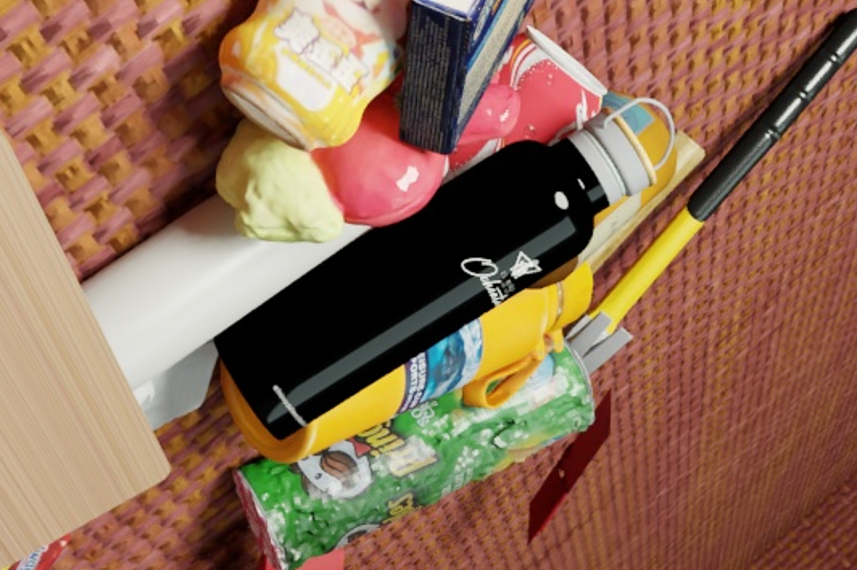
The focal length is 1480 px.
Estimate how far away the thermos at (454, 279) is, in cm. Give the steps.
Opposite edges: (236, 415), (672, 125)
Real size across the view ≈ 24.2 cm
Apparent size = √((672 - 236)² + (415 - 125)²) = 524 px
Distance from the camera = focal length × real size / apparent size = 1480 × 24.2 / 524 = 68.4 cm
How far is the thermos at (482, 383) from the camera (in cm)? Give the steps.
Opposite edges: (223, 399), (590, 301)
Real size across the view ≈ 21.4 cm
Apparent size = √((590 - 223)² + (399 - 301)²) = 380 px
Distance from the camera = focal length × real size / apparent size = 1480 × 21.4 / 380 = 83.3 cm
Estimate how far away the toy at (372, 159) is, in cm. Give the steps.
Opposite edges: (215, 182), (518, 115)
Real size across the view ≈ 13.0 cm
Apparent size = √((518 - 215)² + (182 - 115)²) = 310 px
Distance from the camera = focal length × real size / apparent size = 1480 × 13.0 / 310 = 62.1 cm
